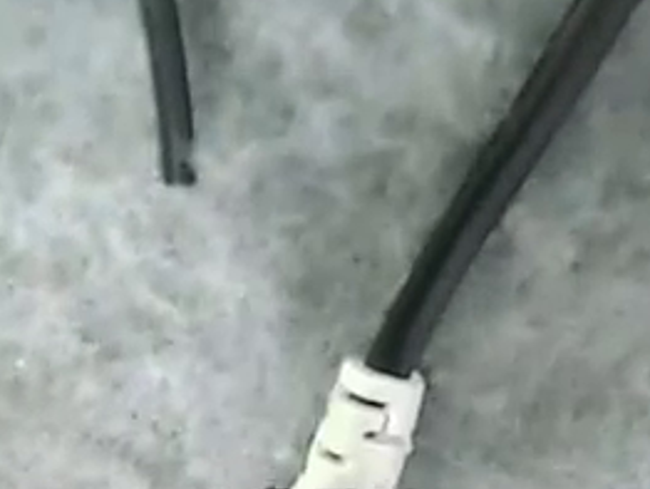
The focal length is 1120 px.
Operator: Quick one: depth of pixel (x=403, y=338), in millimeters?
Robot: 123 mm from the camera.
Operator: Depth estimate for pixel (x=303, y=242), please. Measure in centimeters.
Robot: 12.3 cm, roughly.
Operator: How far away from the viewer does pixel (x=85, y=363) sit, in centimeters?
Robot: 13.0 cm or so.
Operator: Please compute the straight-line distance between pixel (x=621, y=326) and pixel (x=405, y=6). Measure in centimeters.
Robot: About 4.2 cm, straight-line.
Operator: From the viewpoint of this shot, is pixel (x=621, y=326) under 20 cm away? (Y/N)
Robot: Y
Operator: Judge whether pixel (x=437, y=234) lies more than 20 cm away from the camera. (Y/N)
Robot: N
